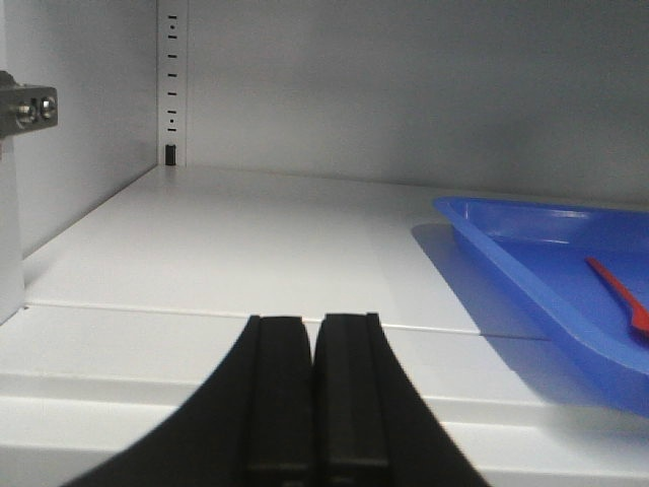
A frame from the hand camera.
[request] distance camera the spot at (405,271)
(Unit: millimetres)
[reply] It's about 321 mm away.
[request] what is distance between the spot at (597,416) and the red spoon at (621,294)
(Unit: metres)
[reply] Somewhere around 0.14 m.
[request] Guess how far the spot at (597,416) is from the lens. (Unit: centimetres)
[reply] Close to 20 cm.
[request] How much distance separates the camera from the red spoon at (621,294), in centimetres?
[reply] Depth: 30 cm.
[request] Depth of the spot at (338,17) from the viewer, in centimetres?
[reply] The camera is 54 cm from the spot at (338,17).
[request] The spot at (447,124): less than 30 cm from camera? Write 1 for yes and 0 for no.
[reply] 0
